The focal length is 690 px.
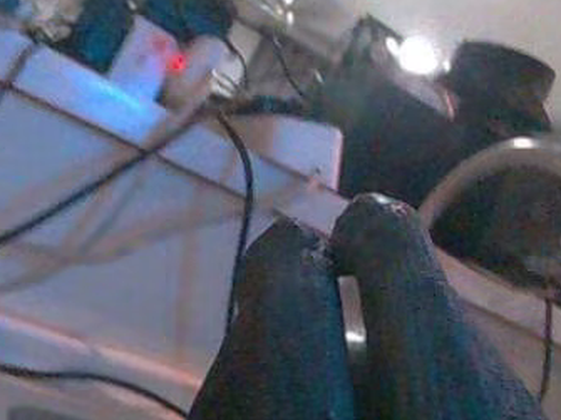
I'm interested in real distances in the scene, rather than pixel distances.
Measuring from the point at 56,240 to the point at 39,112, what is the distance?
0.099 meters

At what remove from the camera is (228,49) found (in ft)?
1.915

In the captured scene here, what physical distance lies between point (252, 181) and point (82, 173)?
13.0cm

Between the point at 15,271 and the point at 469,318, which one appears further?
the point at 15,271

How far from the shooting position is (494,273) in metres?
0.690

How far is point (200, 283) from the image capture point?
57.5 cm

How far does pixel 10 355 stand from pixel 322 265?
1.618 ft

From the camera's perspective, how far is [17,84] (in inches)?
18.66

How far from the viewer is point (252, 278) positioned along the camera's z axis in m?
0.080

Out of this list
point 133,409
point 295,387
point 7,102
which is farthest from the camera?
point 133,409

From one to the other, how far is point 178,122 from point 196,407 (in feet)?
1.525

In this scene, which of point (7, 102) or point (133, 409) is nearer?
point (7, 102)

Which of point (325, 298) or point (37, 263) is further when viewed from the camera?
point (37, 263)

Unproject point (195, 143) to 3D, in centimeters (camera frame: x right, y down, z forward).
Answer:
(-6.8, -5.3, 53.3)

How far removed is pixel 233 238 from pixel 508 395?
0.518m

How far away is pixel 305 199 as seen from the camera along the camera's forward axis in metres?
0.581

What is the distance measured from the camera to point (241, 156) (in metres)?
0.534

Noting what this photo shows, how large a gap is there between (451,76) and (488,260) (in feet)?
0.786

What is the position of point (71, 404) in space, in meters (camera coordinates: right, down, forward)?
(-0.160, 0.149, 0.513)

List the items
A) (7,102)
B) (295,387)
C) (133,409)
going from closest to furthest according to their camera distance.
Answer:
(295,387) < (7,102) < (133,409)

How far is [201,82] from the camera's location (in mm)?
540

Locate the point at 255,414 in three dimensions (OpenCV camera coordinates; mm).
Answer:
(-2, 18, 60)

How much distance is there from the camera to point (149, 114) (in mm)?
512
